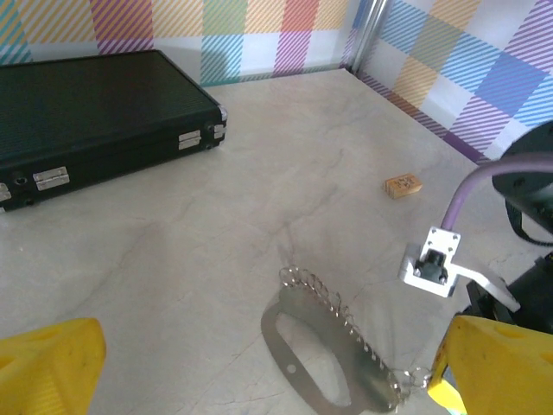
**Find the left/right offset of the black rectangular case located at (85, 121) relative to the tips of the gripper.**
left: 21.7 centimetres

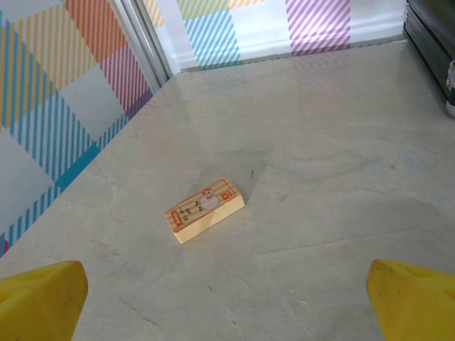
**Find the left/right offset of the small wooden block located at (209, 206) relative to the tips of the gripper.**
left: 1.2 centimetres

